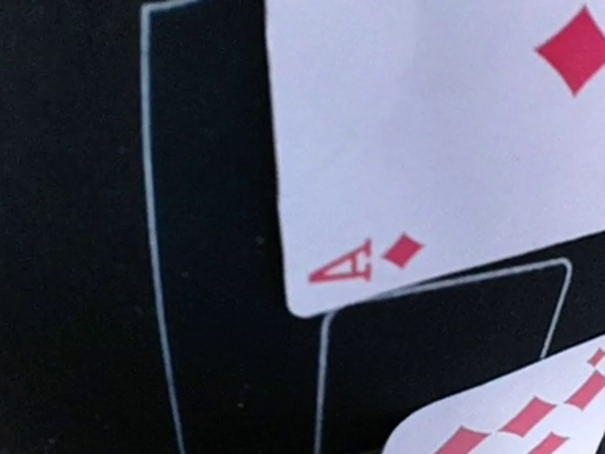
In this photo, of the point at <506, 389> and the point at <85, 11>, the one closer to the camera is the point at <85, 11>.
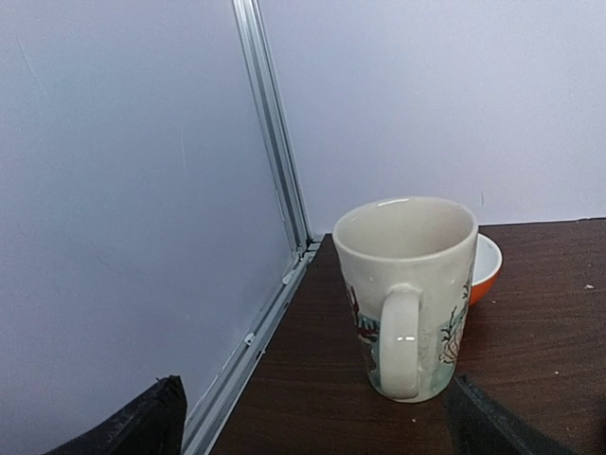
In this photo, of the point at <536, 110> and the point at <116, 55>, the one closer to the camera is the point at <116, 55>.
